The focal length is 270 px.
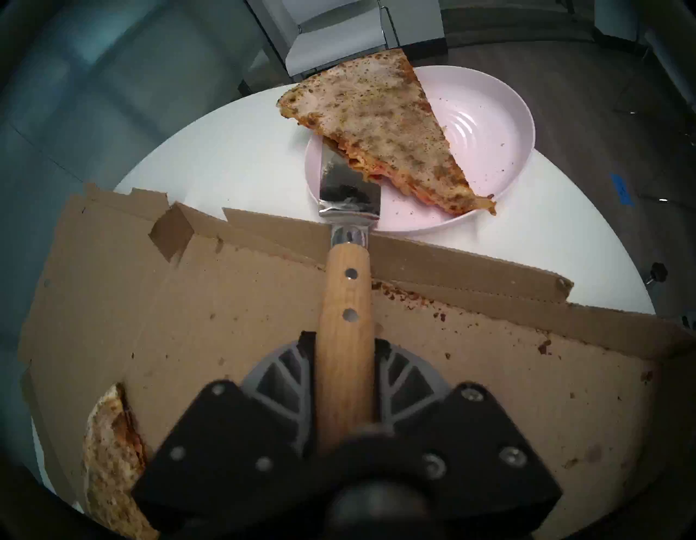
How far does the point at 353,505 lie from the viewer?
0.142 ft

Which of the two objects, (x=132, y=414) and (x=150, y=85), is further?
(x=150, y=85)

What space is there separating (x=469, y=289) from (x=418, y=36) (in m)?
1.792

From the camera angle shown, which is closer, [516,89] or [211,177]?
[211,177]

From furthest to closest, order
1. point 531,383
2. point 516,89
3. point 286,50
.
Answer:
point 286,50
point 516,89
point 531,383

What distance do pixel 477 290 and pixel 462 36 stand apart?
206.8cm

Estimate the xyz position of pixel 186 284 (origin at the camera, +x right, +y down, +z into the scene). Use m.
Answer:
(-0.152, 0.015, 0.241)

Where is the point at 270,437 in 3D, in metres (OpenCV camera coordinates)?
(-0.018, 0.041, 0.061)

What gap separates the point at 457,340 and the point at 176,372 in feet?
0.705

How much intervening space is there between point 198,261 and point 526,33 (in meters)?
2.199

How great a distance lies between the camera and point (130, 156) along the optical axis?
700 millimetres

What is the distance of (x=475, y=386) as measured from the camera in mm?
79

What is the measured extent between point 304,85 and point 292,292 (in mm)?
193

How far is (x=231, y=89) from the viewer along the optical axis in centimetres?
112.4

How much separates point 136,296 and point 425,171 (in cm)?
31.7

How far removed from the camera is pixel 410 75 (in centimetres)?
20.7

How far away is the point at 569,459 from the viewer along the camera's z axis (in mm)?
97

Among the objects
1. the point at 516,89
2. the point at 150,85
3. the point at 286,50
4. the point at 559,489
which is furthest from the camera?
the point at 286,50

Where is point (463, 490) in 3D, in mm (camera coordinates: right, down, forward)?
(23, 44, 45)

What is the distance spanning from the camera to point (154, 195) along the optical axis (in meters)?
0.296

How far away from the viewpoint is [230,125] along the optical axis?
361 mm

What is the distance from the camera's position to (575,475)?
0.093m

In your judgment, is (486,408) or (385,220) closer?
(486,408)
